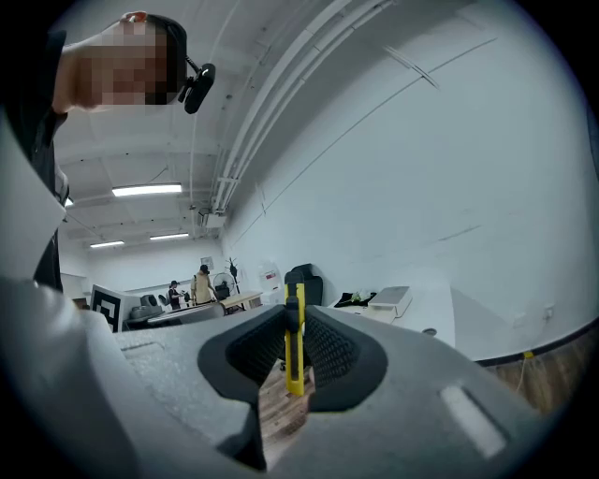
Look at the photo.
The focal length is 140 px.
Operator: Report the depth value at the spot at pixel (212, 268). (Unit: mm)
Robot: 5510 mm, roughly.
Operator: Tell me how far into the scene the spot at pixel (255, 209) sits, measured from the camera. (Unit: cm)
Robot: About 264.2 cm.
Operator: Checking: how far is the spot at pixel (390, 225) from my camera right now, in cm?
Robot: The depth is 90.8 cm.
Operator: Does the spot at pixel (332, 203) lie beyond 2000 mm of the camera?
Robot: No.
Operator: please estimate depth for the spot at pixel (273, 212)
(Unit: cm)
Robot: Its depth is about 212.0 cm.
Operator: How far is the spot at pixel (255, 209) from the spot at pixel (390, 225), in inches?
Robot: I'd say 91.8 in.
